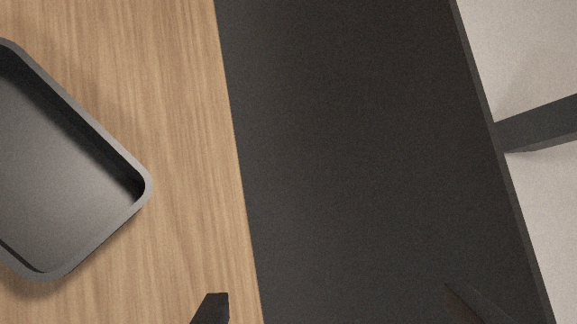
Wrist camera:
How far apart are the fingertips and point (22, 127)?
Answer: 31.6 centimetres
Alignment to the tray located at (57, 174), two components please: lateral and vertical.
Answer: 22.4 centimetres to the left, 2.6 centimetres up
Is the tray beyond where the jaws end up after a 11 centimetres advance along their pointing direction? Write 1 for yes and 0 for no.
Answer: 1
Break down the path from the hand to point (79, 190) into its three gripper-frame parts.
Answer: 20.7 centimetres to the left, 1.1 centimetres up, 17.9 centimetres forward
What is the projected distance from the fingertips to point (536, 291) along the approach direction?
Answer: 26.8 centimetres
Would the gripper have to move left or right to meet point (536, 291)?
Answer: right
